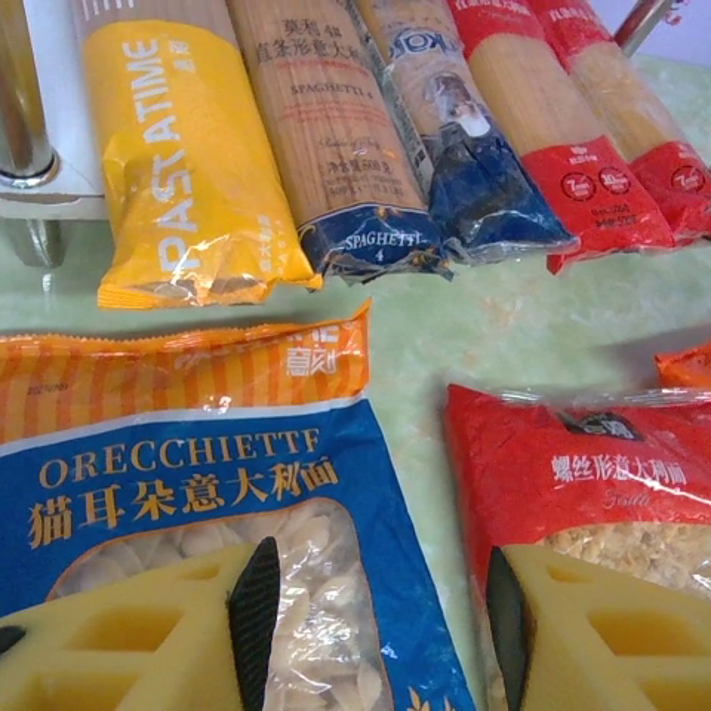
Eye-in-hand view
How much more must the gripper move forward for its fingers to be level with the red bag @ 599,476 (meters)? Reply in plain English.
That'd be 0.163 metres.
How far to the side of the end effector does the red bag @ 599,476 lie (meters)? Reply in plain English.
Best guess: 0.109 metres to the right.
How far to go forward till I'm level with the blue bag @ 187,504 (meters)? Reply in plain English.
0.101 metres or so.
Wrist camera view: which way, up or down, to aim the gripper at the dark blue pack @ 348,147? Reply in plain English.
Go up.
What advance is still needed to bring the fingertips level with the dark blue pack @ 348,147 (meters)? Reply in plain English.
0.232 metres more.
Compute the lateral displacement of the blue bag @ 187,504 from the center of the fingertips. [meters] Reply in plain English.
My estimate is 0.078 metres to the left.
What would it take, sideways and vertically, for the arm to point at the yellow pack @ 187,165 (meters)? Reply in plain English.
Move 0.084 metres to the left and 0.024 metres up to align with the yellow pack @ 187,165.
How far sideways must you move the gripper to be aligned with the dark blue pack @ 348,147 (meters)? Reply in plain English.
0.020 metres to the left to line up with the dark blue pack @ 348,147.
